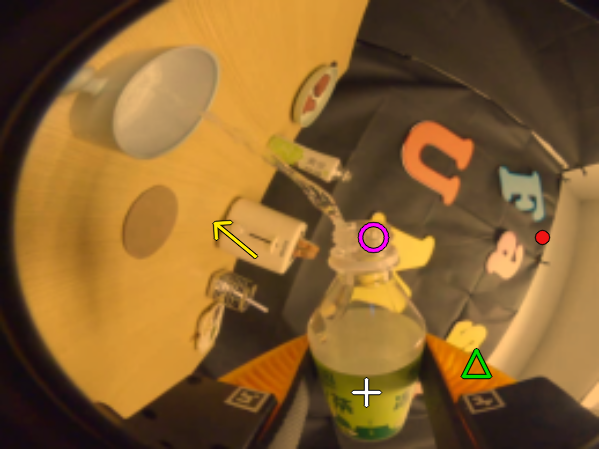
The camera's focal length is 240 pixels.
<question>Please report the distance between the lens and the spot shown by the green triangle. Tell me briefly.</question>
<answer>Looks like 6.7 centimetres.</answer>
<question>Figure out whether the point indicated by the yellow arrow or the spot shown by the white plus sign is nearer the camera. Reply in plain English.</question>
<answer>The spot shown by the white plus sign, I think.</answer>
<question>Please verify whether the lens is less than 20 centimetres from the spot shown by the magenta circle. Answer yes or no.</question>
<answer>Yes.</answer>
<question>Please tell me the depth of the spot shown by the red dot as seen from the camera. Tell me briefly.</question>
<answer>The depth is 78.1 centimetres.</answer>
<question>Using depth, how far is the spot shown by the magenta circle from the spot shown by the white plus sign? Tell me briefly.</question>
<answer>About 8.7 centimetres apart.</answer>
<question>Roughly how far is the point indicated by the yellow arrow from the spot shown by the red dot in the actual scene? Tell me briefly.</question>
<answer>Estimated: 149.7 centimetres.</answer>
